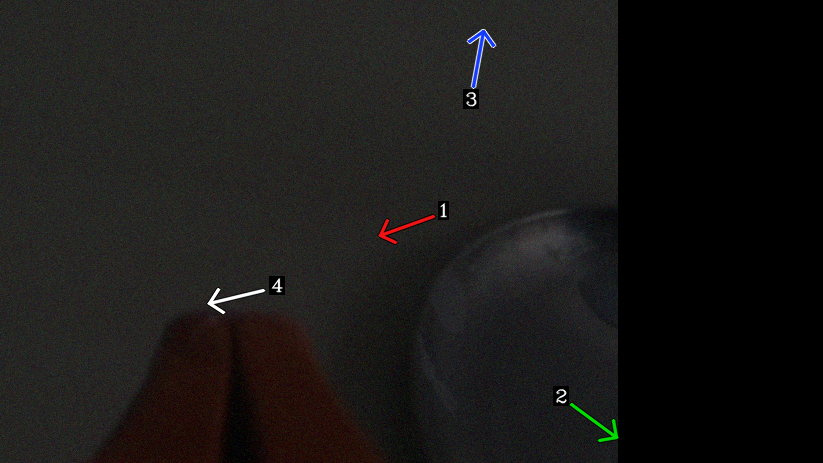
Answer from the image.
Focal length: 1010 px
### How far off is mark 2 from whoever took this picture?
36.4 centimeters

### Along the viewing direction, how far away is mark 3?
59.1 centimeters

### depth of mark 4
37.5 centimeters

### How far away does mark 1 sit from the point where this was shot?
42.6 centimeters

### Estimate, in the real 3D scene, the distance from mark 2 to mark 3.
29.3 centimeters

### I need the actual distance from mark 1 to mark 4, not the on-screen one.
8.7 centimeters

